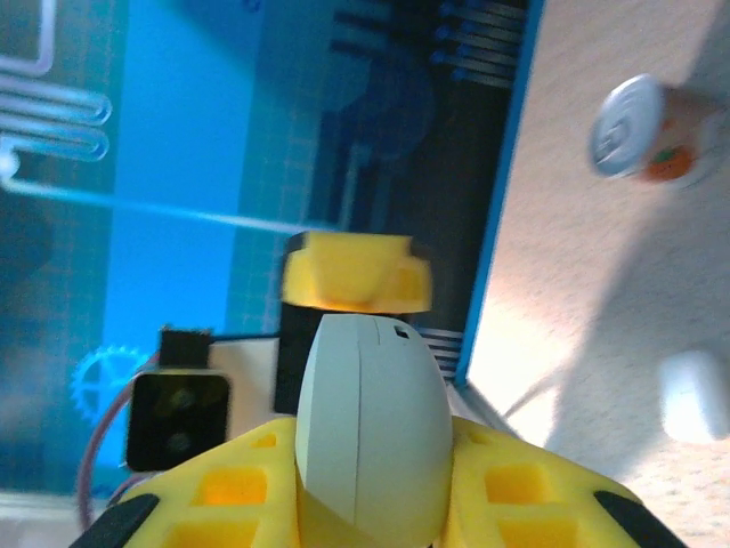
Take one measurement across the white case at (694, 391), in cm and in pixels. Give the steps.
Physical size ≈ 6.3 cm
Edge pixels: (694, 349), (694, 442)
Size in pixels = 442 - 349 = 93 px
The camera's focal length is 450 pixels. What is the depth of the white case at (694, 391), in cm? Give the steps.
Depth = focal length · physical size / size in pixels = 450 · 6.3 / 93 = 30.5 cm
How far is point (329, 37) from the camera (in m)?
0.693
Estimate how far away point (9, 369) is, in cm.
72.1
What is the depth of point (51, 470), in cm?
75.7
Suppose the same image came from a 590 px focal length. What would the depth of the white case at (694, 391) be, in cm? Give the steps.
Depth = focal length · physical size / size in pixels = 590 · 6.3 / 93 = 40.0 cm
